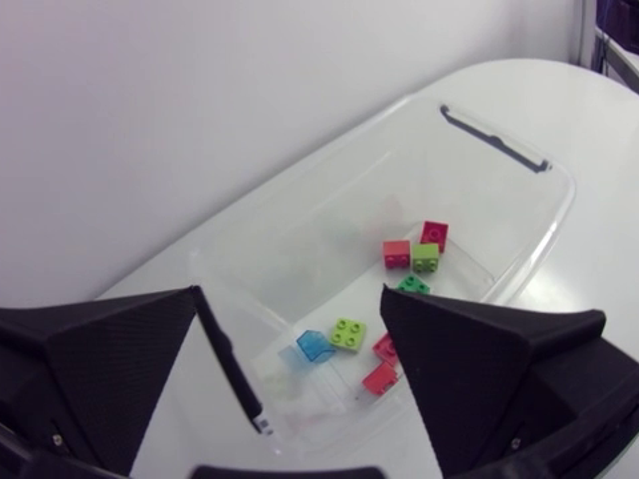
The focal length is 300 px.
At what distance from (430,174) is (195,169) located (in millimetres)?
351

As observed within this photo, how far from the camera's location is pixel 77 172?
12.84 inches

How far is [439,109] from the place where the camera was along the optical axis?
0.261m

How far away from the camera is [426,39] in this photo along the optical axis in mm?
497

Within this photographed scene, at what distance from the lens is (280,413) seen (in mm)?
161

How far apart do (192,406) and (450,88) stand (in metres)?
0.724

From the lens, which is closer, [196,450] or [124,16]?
[124,16]

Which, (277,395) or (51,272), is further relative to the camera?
(51,272)

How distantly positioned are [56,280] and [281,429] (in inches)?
21.29

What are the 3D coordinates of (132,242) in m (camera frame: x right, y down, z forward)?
(-0.330, 0.011, 0.463)

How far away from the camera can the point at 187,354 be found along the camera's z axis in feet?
1.221

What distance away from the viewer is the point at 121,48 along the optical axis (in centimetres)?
25.8

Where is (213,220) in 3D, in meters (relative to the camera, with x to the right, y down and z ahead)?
(-0.185, -0.033, 0.504)

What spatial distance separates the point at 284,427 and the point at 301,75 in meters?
0.466

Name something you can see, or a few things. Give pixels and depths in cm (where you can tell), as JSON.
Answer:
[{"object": "lime brick", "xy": [346, 334], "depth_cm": 31.8}, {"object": "container", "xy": [551, 232]}]

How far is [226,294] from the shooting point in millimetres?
245

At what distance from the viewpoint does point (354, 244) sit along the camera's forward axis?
0.334 metres

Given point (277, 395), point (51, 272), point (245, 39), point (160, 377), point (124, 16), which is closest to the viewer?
point (160, 377)
